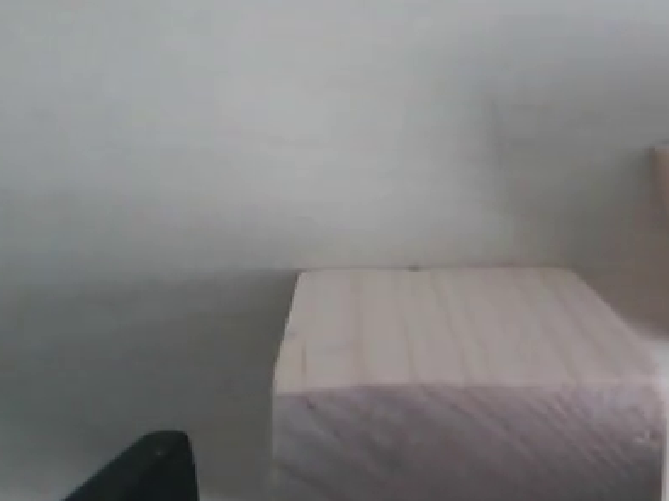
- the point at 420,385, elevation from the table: 5.0 centimeters
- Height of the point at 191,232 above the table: 0.0 centimeters
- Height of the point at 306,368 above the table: 4.4 centimeters
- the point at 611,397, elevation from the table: 5.1 centimeters
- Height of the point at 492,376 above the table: 4.9 centimeters
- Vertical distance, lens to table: 14.2 centimeters
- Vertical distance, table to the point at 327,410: 5.1 centimeters
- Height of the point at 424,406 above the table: 5.1 centimeters
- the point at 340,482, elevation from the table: 5.1 centimeters
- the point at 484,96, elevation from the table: 0.0 centimeters
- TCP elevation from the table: 3.4 centimeters
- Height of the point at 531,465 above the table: 5.1 centimeters
